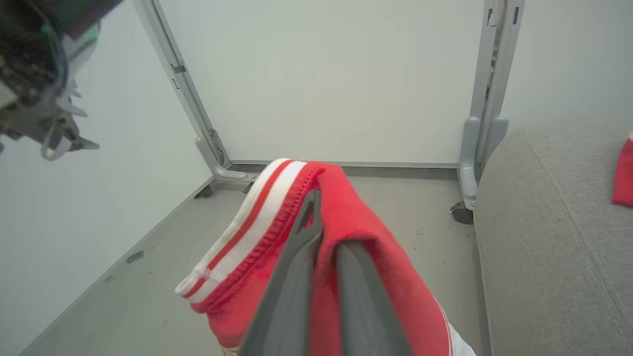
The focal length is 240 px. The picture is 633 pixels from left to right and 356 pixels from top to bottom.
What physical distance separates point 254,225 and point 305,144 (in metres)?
0.826

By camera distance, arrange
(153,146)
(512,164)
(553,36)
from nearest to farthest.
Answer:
(512,164) < (553,36) < (153,146)

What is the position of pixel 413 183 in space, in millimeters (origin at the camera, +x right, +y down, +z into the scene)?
(346, 21, 854)

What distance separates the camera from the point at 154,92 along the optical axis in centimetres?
76.4

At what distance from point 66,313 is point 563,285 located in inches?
40.15

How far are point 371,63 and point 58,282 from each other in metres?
1.012

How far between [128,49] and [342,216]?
0.901 m

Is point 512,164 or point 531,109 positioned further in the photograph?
point 531,109

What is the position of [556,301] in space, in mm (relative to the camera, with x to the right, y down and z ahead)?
(236, 122, 225)

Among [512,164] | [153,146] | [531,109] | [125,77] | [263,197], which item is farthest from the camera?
[153,146]

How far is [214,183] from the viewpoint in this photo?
1087mm

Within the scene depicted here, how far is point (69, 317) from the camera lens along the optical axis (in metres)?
0.667

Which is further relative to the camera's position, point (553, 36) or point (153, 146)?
point (153, 146)

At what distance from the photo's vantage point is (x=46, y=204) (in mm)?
551

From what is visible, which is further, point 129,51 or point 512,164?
point 129,51

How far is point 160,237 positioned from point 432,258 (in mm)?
923

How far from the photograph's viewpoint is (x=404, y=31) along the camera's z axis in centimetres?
62.3

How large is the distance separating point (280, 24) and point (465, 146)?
662mm

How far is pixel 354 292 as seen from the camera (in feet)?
0.200

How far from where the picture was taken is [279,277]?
0.215ft

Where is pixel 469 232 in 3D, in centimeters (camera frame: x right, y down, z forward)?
(41.3, 14.8, 64.0)

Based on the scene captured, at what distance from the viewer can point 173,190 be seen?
85.8 centimetres

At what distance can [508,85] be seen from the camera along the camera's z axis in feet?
2.007
